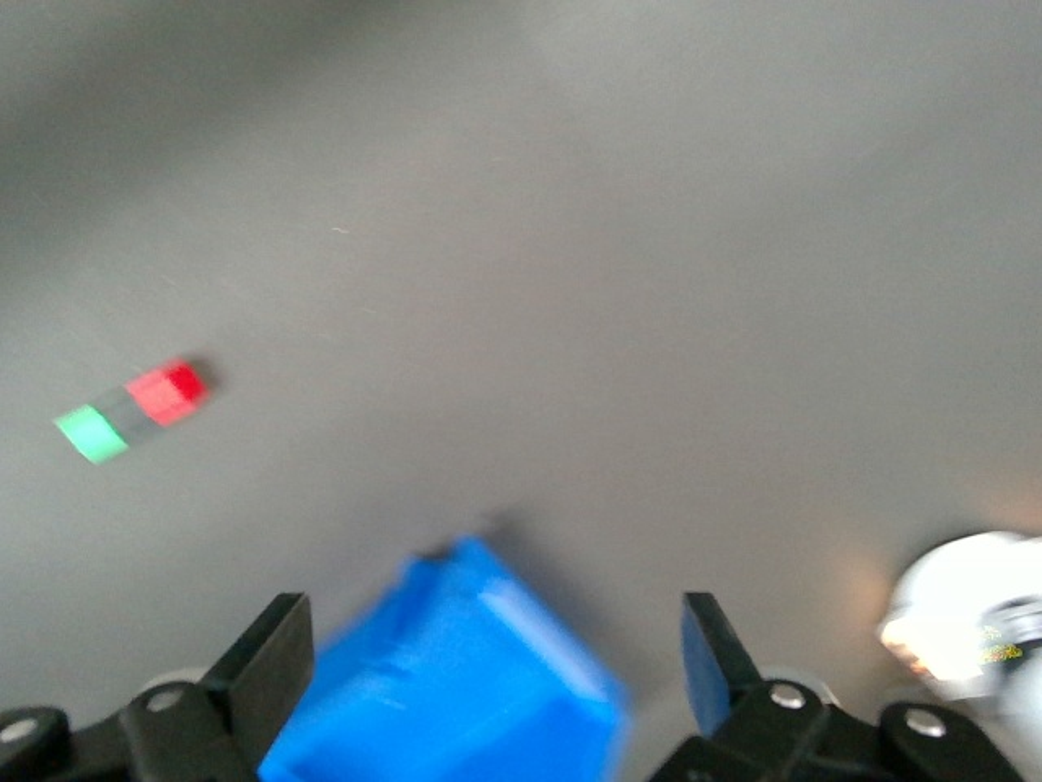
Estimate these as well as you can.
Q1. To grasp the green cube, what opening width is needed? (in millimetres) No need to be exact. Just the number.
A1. 50

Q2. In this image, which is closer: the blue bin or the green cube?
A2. green cube

